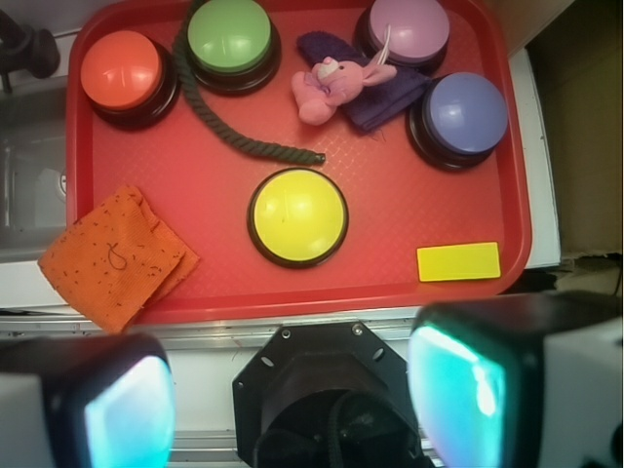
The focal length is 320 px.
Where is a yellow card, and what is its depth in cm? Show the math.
Position in the image: (459, 262)
Edges: (417, 266), (499, 259)
Apparent span = sqrt((499 - 417)^2 + (266 - 259)^2) = 82 px
Actual span ≈ 7.1 cm
Distance from the camera = focal length * actual span / apparent span = 320 * 7.1 / 82 = 27.7 cm
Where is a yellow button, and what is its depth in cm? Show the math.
Position in the image: (297, 216)
Edges: (248, 218), (348, 218)
Apparent span = 348 - 248 = 100 px
Actual span ≈ 8.2 cm
Distance from the camera = focal length * actual span / apparent span = 320 * 8.2 / 100 = 26.2 cm
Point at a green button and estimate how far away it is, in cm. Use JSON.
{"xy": [231, 34], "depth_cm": 25.8}
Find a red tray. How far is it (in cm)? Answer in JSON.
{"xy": [390, 224], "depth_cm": 28.7}
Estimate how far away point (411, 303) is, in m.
0.275
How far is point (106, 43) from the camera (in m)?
0.256
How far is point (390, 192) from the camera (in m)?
0.289
